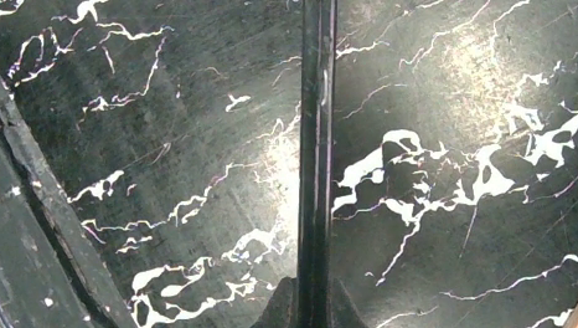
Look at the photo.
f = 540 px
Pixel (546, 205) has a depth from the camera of 0.284 metres.
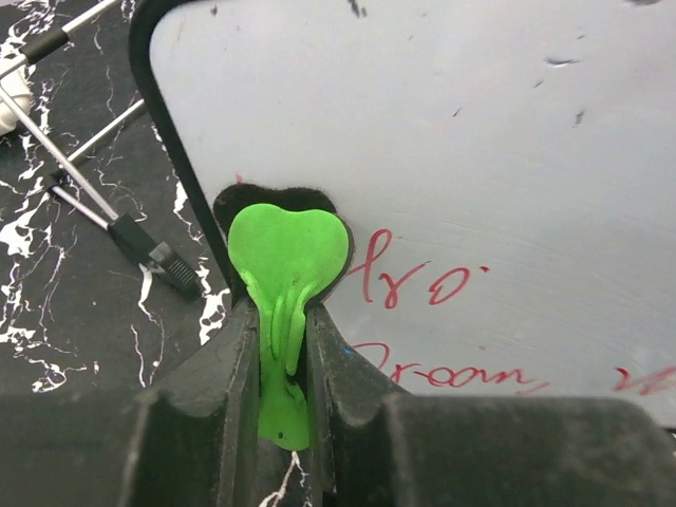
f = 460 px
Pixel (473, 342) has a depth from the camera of 0.188 metres.
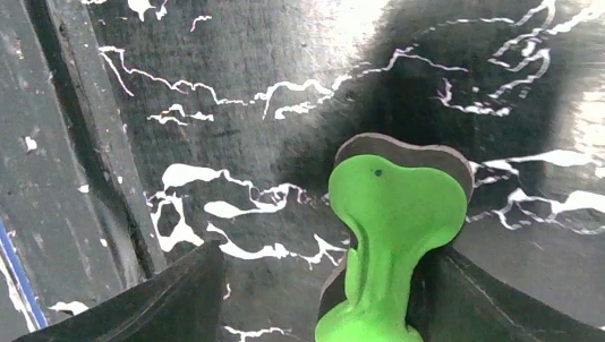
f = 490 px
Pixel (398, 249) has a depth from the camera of 0.131 metres.
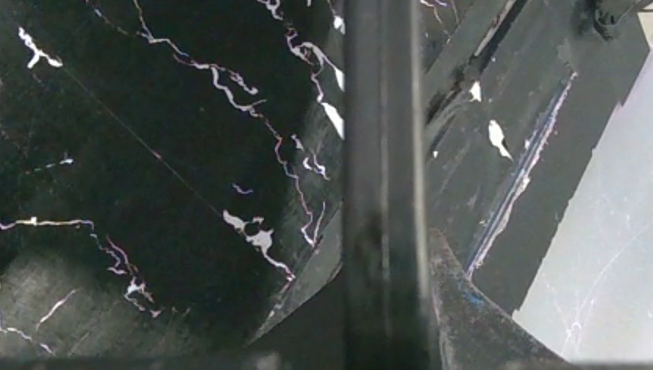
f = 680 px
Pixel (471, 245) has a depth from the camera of 0.367 metres.
